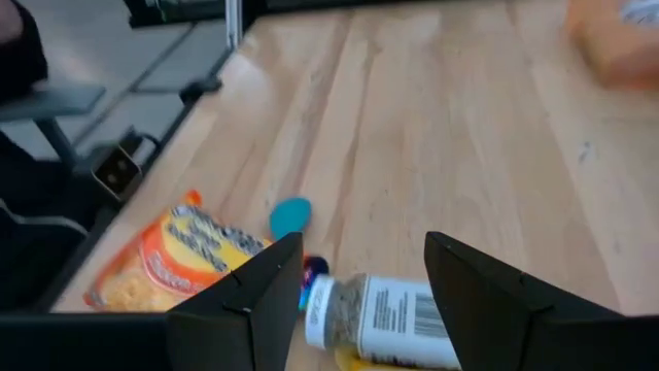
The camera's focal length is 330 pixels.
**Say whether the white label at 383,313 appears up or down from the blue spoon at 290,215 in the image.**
Down

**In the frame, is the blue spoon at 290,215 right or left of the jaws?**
Left

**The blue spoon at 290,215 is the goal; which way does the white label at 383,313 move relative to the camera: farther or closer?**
Farther

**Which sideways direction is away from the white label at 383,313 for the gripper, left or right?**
Left

